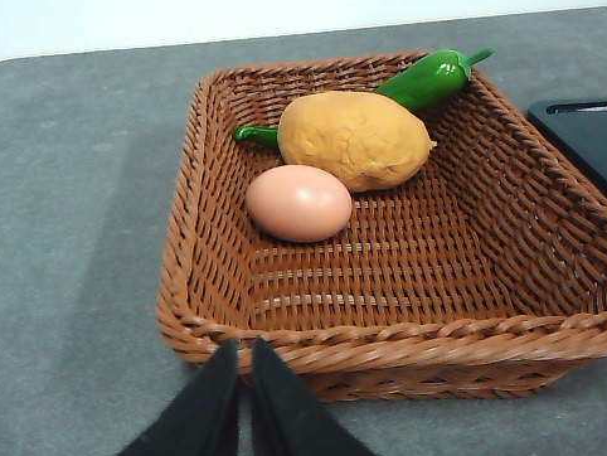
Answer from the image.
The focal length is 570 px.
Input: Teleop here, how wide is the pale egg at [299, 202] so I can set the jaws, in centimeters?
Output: 5.9 cm
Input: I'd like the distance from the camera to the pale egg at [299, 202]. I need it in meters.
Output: About 0.309 m.
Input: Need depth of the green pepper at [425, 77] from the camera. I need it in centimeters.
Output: It's roughly 38.0 cm from the lens.
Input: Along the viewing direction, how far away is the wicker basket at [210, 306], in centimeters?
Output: 24.6 cm, roughly.
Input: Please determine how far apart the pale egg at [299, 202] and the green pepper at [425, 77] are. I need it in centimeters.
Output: I'd say 14.3 cm.
